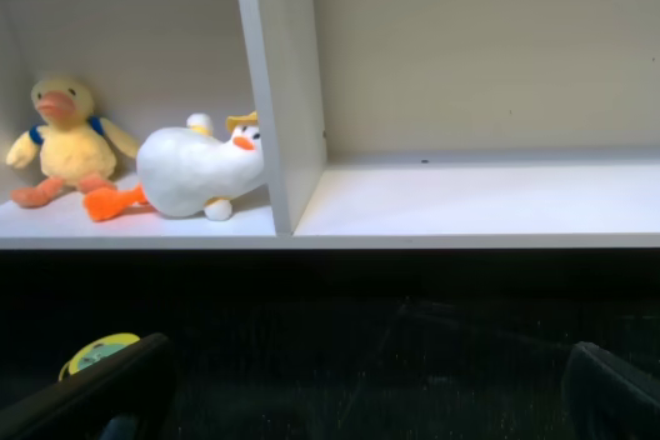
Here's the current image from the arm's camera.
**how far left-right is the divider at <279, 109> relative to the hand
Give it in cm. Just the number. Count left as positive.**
8.9

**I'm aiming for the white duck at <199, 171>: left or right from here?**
left

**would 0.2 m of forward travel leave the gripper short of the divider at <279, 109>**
yes

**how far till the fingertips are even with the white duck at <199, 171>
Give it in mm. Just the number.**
238

